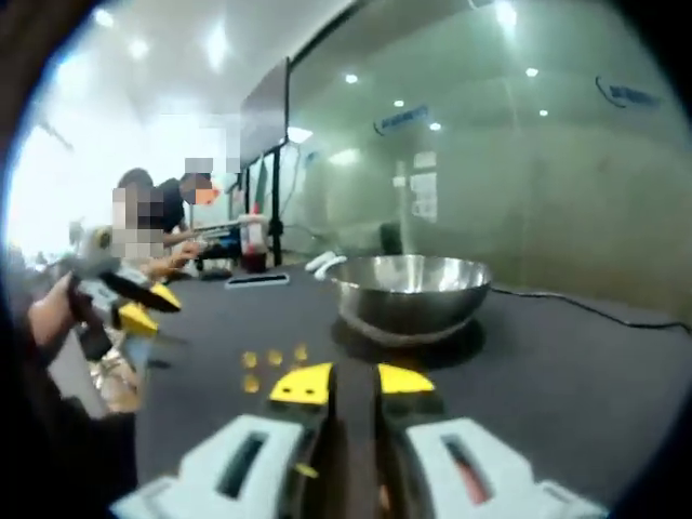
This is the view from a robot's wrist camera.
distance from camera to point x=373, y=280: 33.5 cm
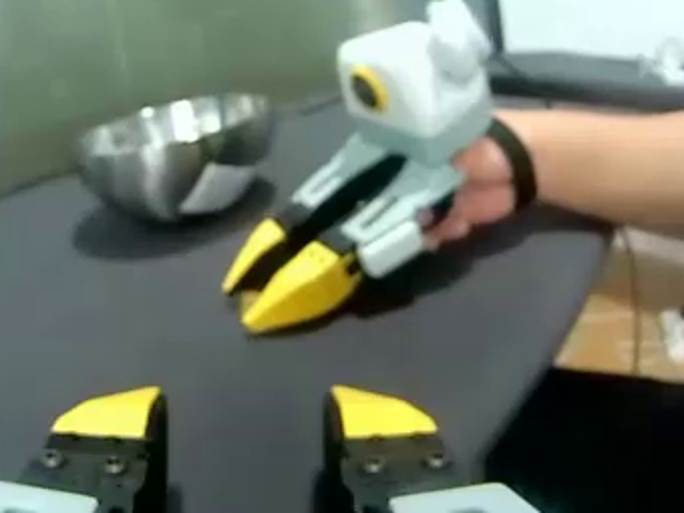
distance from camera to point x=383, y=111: 22.4 cm
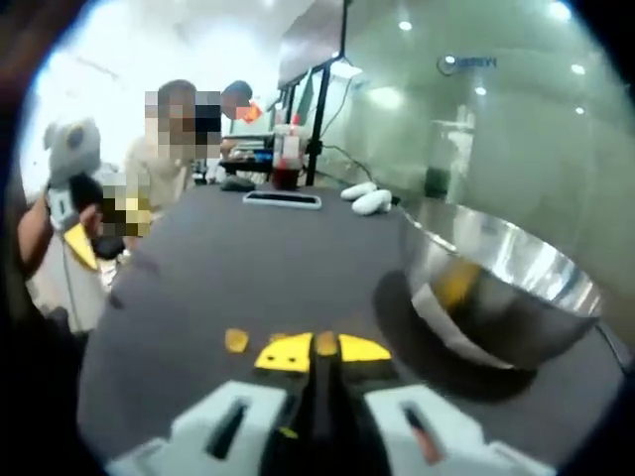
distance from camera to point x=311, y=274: 21.2 cm
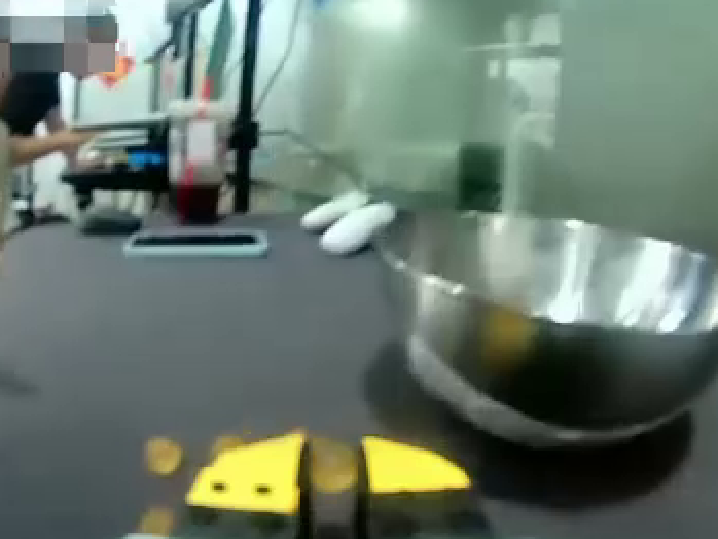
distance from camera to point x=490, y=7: 63.5 cm
